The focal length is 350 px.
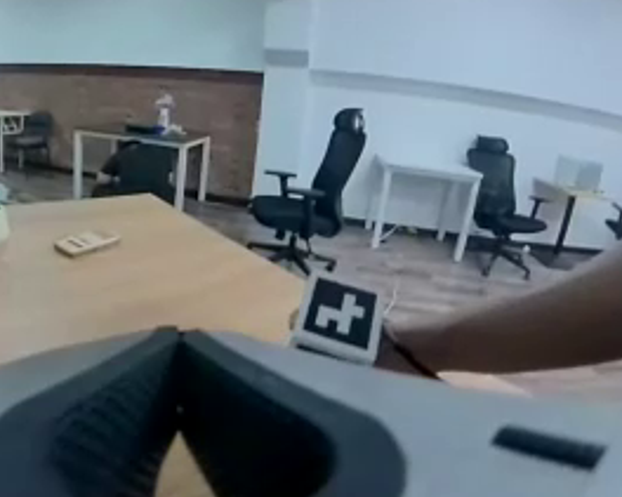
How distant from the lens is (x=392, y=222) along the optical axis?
11.859ft

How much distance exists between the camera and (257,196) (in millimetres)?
2426

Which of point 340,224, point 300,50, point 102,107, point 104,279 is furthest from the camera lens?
point 102,107

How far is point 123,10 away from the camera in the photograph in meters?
2.710

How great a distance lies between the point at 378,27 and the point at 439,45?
58.3 cm

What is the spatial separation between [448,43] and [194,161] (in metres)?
2.716

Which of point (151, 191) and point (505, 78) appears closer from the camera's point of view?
point (151, 191)

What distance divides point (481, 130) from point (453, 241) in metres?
1.063

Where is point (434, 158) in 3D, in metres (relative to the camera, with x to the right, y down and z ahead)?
(1.186, -0.787, 3.398)

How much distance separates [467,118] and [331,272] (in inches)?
78.06

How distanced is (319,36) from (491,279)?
2477mm

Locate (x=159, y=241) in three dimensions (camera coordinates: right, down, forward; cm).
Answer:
(-36.3, -0.6, 82.1)

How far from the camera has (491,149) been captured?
10.470 ft

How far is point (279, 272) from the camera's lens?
80.9 centimetres

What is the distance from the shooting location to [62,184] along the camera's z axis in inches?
120.74

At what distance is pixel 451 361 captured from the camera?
31.6 centimetres

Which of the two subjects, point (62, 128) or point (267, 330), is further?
point (62, 128)

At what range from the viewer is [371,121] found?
3.254m

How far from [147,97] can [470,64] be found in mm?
3202

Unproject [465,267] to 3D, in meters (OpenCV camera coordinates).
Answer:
(1.263, 0.183, 3.081)

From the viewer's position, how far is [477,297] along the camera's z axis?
260.3 cm

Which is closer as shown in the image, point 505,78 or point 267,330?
point 267,330

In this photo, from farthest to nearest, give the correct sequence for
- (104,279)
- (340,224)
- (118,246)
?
1. (340,224)
2. (118,246)
3. (104,279)
